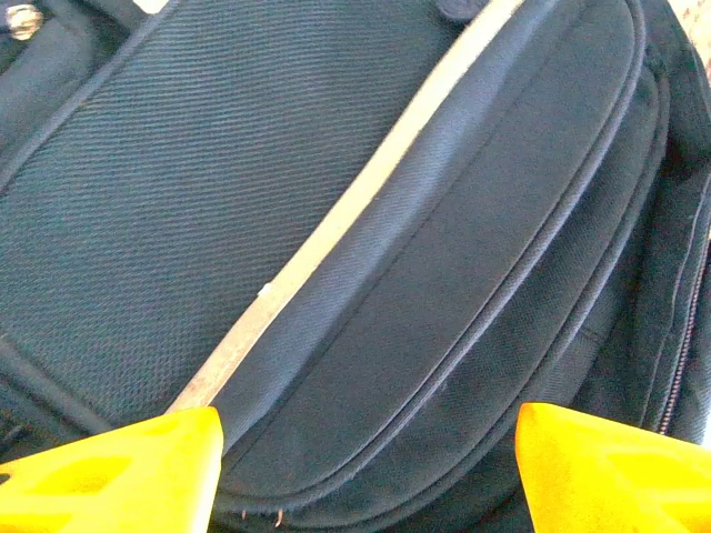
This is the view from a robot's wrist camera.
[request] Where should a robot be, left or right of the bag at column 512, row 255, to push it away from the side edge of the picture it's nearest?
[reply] right
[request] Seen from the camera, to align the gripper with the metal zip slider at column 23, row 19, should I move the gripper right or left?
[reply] left
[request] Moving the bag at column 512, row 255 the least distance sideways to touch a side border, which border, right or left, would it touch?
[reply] right
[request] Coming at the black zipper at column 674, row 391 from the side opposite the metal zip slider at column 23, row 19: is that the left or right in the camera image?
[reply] right
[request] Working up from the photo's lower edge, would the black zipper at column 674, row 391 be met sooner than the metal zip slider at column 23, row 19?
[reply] yes
